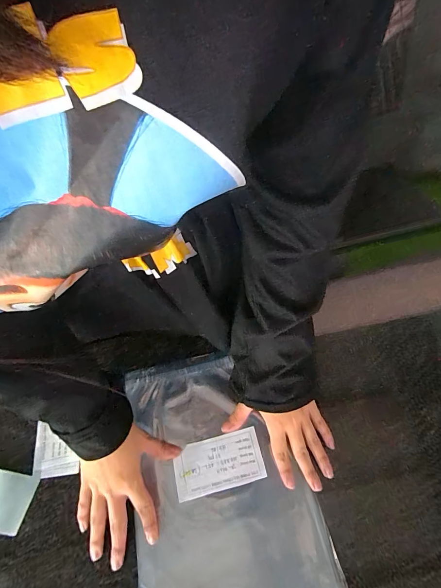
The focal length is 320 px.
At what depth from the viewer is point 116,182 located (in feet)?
0.447

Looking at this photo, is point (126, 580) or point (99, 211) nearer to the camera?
point (99, 211)

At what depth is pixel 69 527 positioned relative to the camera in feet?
1.208

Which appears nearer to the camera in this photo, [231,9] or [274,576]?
[231,9]

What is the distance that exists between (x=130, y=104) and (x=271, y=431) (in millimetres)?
355

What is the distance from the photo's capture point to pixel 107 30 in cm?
11.8

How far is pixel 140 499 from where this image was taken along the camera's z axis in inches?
13.55

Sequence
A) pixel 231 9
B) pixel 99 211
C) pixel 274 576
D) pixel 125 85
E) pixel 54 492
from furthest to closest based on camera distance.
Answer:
1. pixel 54 492
2. pixel 274 576
3. pixel 231 9
4. pixel 99 211
5. pixel 125 85

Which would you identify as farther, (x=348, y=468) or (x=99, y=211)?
(x=348, y=468)

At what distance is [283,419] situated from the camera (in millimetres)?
368

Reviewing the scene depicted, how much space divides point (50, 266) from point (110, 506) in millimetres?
303

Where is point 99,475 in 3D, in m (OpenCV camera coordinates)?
(-0.131, 0.195, 0.343)

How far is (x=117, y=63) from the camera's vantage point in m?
0.120

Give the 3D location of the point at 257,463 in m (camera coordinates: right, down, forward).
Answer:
(0.044, 0.203, 0.381)

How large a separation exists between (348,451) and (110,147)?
15.96 inches

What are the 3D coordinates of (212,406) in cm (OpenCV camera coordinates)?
(-1.0, 14.6, 41.6)

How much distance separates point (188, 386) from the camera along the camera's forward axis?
1.415 feet

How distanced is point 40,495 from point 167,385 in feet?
0.636

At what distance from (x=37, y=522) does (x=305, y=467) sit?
0.318 meters

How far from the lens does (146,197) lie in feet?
0.454

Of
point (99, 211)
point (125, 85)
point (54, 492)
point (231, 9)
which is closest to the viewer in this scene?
point (125, 85)

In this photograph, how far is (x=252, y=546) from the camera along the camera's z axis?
1.182 feet

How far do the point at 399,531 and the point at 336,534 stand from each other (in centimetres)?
6.8
